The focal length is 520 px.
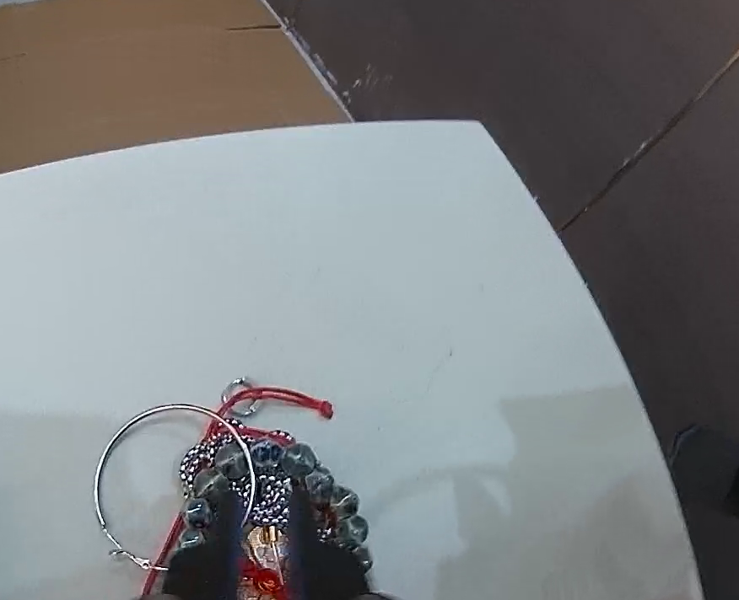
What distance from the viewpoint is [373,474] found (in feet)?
0.565

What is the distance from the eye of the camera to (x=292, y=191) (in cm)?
21.9

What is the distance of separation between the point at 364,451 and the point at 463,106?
68.8 centimetres

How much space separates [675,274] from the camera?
53.0 cm

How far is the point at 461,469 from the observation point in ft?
0.612

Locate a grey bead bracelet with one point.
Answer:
[346, 503]

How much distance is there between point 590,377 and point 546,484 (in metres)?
0.064

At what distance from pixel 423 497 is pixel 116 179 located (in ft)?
0.562

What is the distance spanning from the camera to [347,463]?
0.170 meters

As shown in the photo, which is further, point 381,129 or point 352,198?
point 381,129

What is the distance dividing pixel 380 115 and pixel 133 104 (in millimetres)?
437

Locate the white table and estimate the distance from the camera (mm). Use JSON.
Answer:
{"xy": [89, 292], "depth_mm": 162}

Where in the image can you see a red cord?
[283, 393]

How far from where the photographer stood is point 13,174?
6.75 inches

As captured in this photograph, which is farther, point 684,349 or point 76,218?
point 684,349

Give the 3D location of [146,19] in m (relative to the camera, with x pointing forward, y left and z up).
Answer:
(0.936, 0.440, 0.630)

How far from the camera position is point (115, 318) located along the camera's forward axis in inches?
6.37

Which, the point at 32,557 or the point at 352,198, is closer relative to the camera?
the point at 32,557

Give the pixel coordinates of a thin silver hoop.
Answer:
(122, 461)

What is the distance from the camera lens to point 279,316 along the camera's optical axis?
0.614 ft

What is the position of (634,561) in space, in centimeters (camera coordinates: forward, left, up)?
(19.9, -13.2, -11.4)
